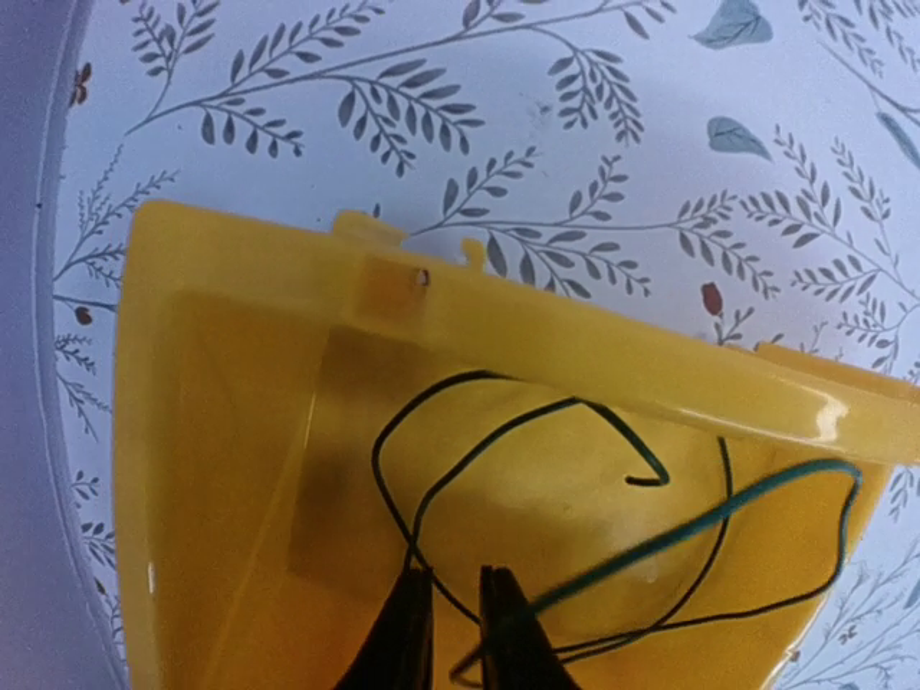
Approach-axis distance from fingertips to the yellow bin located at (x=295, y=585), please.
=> 3 centimeters
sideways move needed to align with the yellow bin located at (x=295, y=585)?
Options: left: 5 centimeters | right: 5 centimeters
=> left: 5 centimeters
